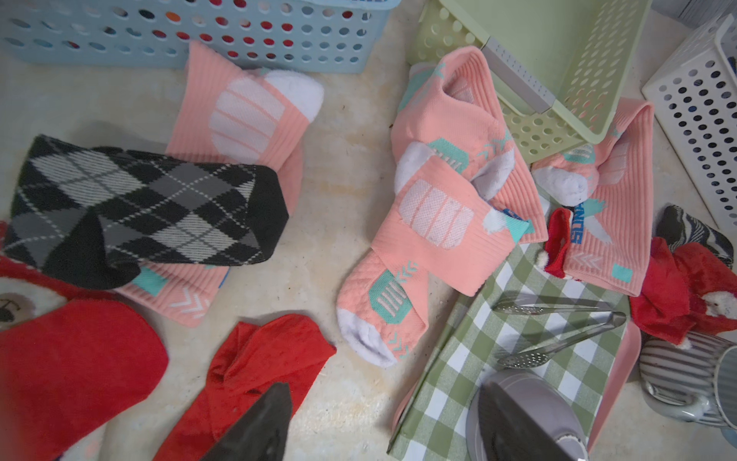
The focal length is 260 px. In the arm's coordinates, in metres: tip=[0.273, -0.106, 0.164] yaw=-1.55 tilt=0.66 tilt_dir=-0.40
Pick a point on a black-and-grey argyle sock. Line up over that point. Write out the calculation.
Black-and-grey argyle sock: pixel (140, 200)
Going straight down, the gripper lands at: (327, 323)
Offset right in the picture ≈ -0.135 m
Offset up in the picture ≈ 0.091 m
Picture right, in the arm's axes = (cos(yaw), sin(yaw)) = (cos(-1.55), sin(-1.55)) = (0.021, -1.000)
Picture up, in the arm's axes = (-sin(yaw), cos(yaw)) = (1.000, 0.021)
Move = offset right × picture right + offset up × picture up = -0.135 × (0.021, -1.000) + 0.091 × (1.000, 0.021) = (0.088, 0.137) m
Target = tip + move = (0.273, -0.106) + (0.088, 0.137) = (0.361, 0.031) m
Length of the move = √(0.088² + 0.137²) = 0.163 m
Already lined up (within 0.02 m)? 0.163 ≥ 0.02, so no
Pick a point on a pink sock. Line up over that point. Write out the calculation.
Pink sock: pixel (239, 111)
Going straight down, the gripper lands at: (327, 323)
Offset right in the picture ≈ -0.074 m
Offset up in the picture ≈ 0.153 m
Picture right, in the arm's axes = (cos(yaw), sin(yaw)) = (cos(-1.55), sin(-1.55)) = (0.021, -1.000)
Picture up, in the arm's axes = (-sin(yaw), cos(yaw)) = (1.000, 0.021)
Move = offset right × picture right + offset up × picture up = -0.074 × (0.021, -1.000) + 0.153 × (1.000, 0.021) = (0.151, 0.077) m
Target = tip + move = (0.273, -0.106) + (0.151, 0.077) = (0.424, -0.029) m
Length of the move = √(0.151² + 0.077²) = 0.169 m
Already lined up (within 0.02 m)? 0.169 ≥ 0.02, so no
